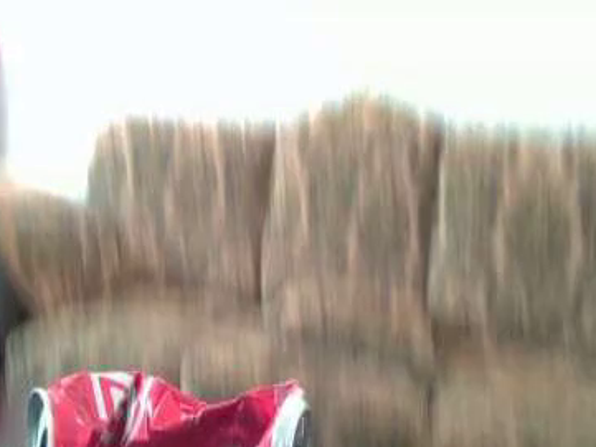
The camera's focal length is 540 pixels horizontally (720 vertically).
Q: I want the one farther from the camera, the point at (x=423, y=27) or the point at (x=552, y=221).
A: the point at (x=423, y=27)
Q: What's the z-distance of the point at (x=165, y=160) from the camera (metres)?
A: approximately 1.208m
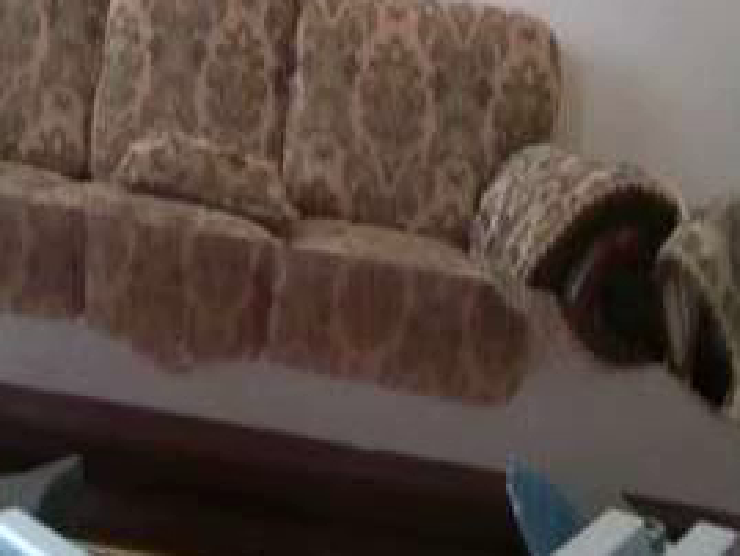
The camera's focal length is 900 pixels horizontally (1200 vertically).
Q: I want the one farther from the camera, the point at (x=554, y=224) or the point at (x=31, y=323).
A: the point at (x=554, y=224)
Q: What's the z-distance of the point at (x=314, y=496) from the camera (metres)?
A: approximately 0.770m
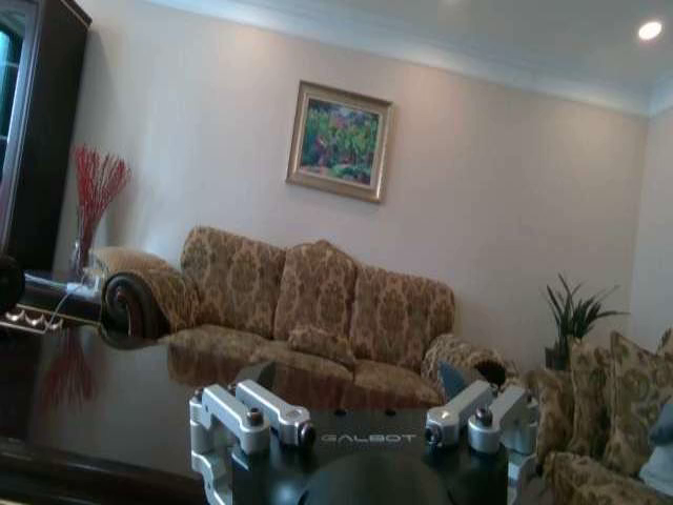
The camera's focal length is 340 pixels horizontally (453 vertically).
Q: I want the one farther from the camera, the point at (x=371, y=23) or the point at (x=347, y=349).
A: the point at (x=371, y=23)
Q: What's the z-distance of the point at (x=93, y=115) from the camera (metres)?
A: approximately 2.845m
